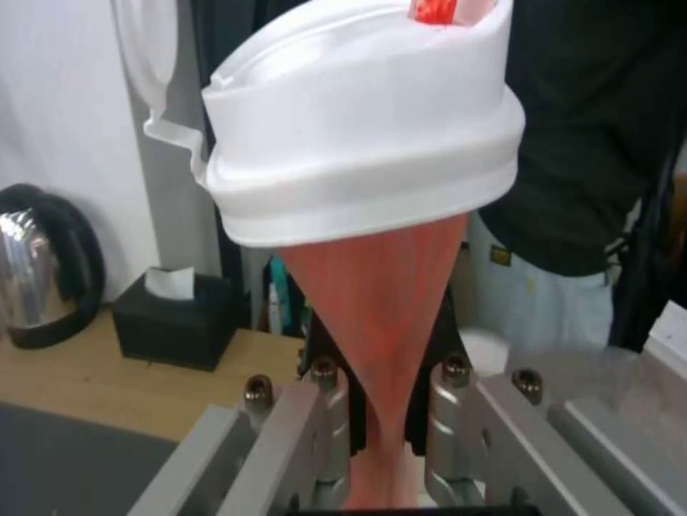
**Depth reading at the spot at pixel 3,443? I need it in millimeters. No need to be exact. Spell it out.**
Five hundred fifty-nine millimetres.

**Camera-to-spot at pixel 116,439 range? I need it in millimeters. No need to be exact. Spell it out.**
Five hundred seventy-two millimetres.

**Camera-to-spot at pixel 149,173 range? I need it in millimeters. No need to be exact. Spell it out.**
Seven hundred seventeen millimetres.

**Compute the depth of the spot at pixel 584,375 in camera coordinates. I need it in millimeters. No need to be exact. Spell it out.**
Three hundred six millimetres.

**I need to know: is the spot at pixel 523,297 over 540 millimetres from the camera?**
Yes.

**For the spot at pixel 198,230 and the spot at pixel 197,398, whose distance to the camera is larger?**
The spot at pixel 198,230.

**Could you work out the distance between the spot at pixel 523,297 and the spot at pixel 116,439? I need it in millimeters. No need to be exact. Spell it out.**
Eight hundred twenty-seven millimetres.

